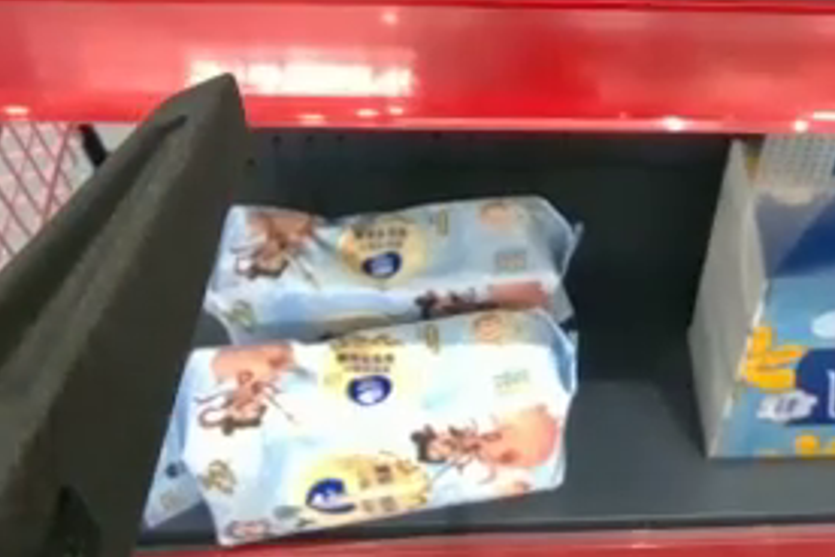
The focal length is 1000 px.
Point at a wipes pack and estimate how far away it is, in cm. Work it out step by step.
Position in the image: (397, 419)
Edges: (347, 336), (371, 519)
Size in the image = sqrt((371 - 347)^2 + (519 - 336)^2) = 185 px
Physical size ≈ 10.6 cm
Distance = focal length * physical size / size in the image = 1000 * 10.6 / 185 = 57.3 cm
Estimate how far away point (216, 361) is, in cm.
55.1
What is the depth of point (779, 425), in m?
0.594
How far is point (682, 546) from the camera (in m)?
0.601
